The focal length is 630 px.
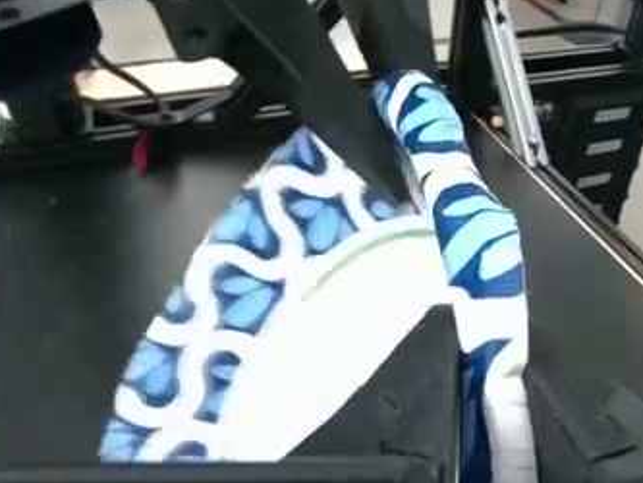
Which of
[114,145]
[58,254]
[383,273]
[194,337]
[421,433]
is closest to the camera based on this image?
[421,433]

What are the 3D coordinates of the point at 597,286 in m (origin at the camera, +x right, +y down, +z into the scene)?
(0.189, 0.031, 0.408)

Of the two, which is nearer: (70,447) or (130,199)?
(70,447)

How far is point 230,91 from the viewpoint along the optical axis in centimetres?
58.4

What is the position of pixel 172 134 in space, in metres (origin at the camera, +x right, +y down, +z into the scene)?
(-0.125, -0.093, 0.559)

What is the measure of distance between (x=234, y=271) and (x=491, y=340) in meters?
0.09

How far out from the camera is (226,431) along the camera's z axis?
0.17 metres

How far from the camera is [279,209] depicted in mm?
164

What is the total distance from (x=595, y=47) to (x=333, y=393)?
70.4cm

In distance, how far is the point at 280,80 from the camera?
0.15 m

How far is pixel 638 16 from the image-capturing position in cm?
66.6

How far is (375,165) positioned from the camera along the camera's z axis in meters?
0.15

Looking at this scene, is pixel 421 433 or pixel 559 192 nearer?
pixel 421 433

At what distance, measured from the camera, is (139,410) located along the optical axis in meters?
0.18

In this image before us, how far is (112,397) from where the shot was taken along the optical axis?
0.35 m

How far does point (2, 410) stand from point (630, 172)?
2.329ft

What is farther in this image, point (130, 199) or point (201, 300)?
point (130, 199)

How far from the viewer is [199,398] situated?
171mm

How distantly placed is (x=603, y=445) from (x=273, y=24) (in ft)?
0.40

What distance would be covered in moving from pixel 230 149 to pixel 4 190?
0.563ft

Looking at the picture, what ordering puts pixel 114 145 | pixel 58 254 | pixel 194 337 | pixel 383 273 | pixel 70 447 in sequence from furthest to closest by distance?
pixel 114 145, pixel 58 254, pixel 70 447, pixel 194 337, pixel 383 273

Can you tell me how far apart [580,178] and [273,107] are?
0.39 metres

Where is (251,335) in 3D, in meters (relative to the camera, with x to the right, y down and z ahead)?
(-0.017, 0.024, 0.167)
